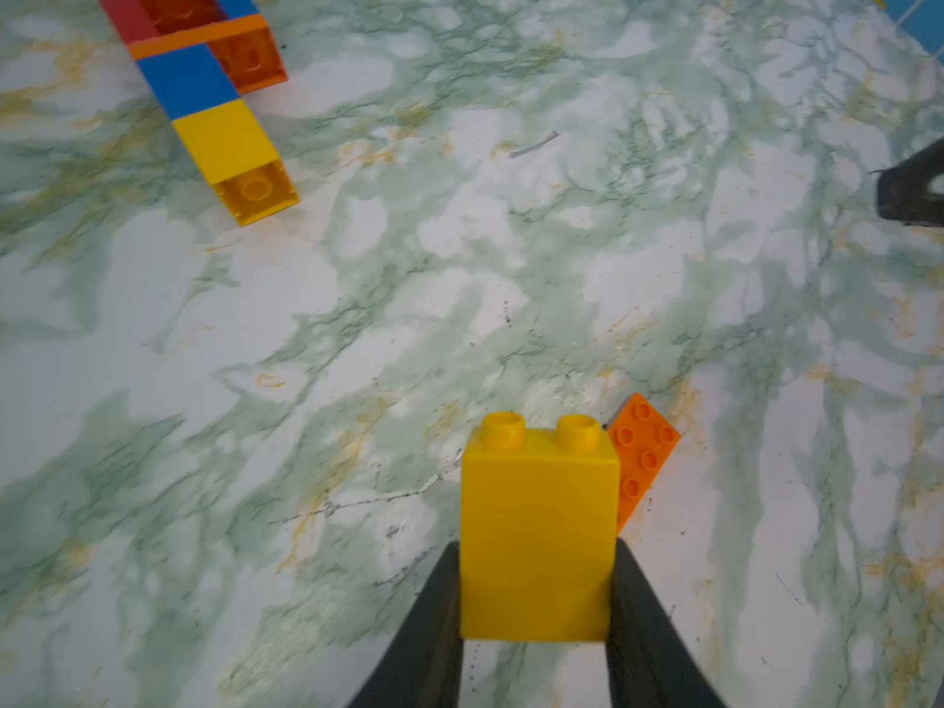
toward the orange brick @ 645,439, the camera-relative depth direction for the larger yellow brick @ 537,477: farther
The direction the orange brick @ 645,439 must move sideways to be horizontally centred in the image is left.
